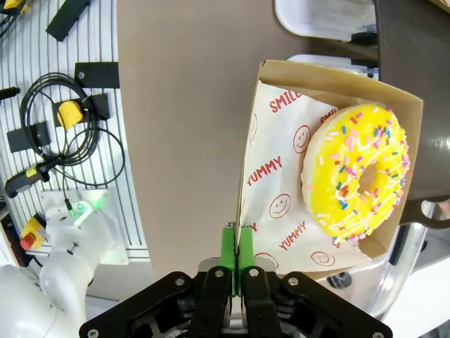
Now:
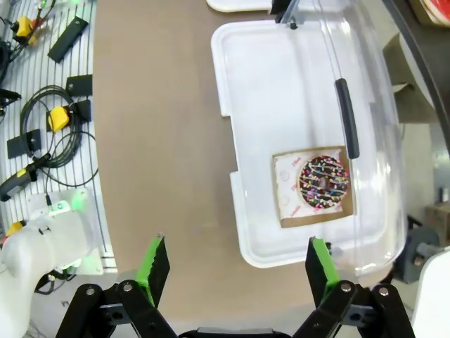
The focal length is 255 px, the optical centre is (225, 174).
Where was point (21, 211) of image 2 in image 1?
[33, 206]
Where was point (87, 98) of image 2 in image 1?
[103, 91]
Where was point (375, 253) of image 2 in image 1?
[379, 305]
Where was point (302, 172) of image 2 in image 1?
hidden
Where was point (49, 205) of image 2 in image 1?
[70, 209]
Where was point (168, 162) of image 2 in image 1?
[213, 197]
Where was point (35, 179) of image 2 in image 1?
[48, 178]
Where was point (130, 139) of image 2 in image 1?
[172, 172]
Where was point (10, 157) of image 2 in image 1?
[13, 151]
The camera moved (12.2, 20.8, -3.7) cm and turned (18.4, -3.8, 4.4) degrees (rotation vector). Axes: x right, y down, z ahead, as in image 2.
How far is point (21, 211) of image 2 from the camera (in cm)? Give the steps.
In image 1: (33, 206)
Lens distortion: too large to triangulate
Estimated depth: about 60.0 cm
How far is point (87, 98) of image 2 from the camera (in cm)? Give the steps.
In image 1: (103, 91)
Lens distortion: too large to triangulate
Estimated depth: about 58.8 cm
